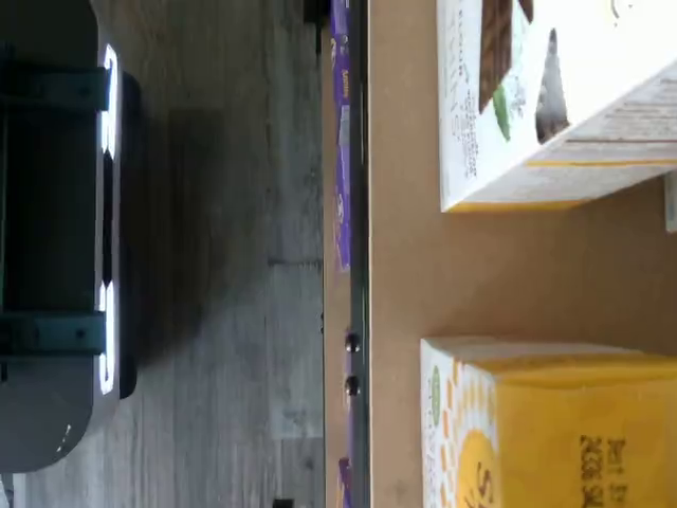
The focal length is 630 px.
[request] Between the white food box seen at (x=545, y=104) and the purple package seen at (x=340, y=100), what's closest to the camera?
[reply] The white food box.
